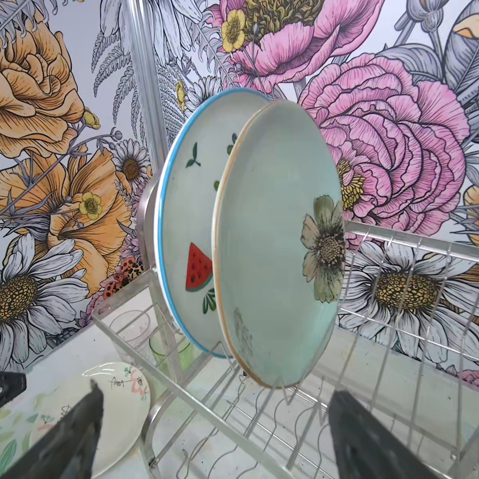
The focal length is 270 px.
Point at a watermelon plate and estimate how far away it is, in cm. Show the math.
Location: (189, 232)
Edge pixels: (178, 325), (225, 91)
Apparent size = sqrt((225 - 178)^2 + (325 - 91)^2) = 239 px
Real size: about 15.0 cm
Distance = focal length * real size / apparent size = 270 * 15.0 / 239 = 16.9 cm
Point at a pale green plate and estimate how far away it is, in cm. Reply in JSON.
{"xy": [272, 248], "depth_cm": 21.0}
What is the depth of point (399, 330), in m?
0.547
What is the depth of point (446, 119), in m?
0.383
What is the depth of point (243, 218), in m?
0.178
